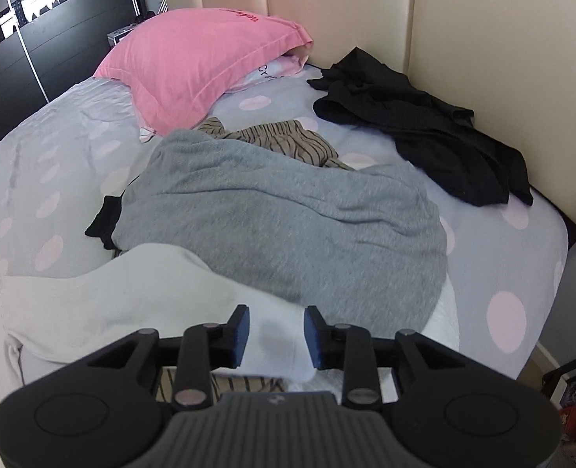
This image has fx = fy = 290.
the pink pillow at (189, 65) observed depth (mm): 577
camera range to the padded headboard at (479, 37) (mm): 332
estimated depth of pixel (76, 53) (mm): 1502
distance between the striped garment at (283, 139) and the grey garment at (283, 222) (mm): 159
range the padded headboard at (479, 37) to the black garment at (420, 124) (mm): 208
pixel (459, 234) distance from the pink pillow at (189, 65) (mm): 648
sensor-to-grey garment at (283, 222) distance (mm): 278
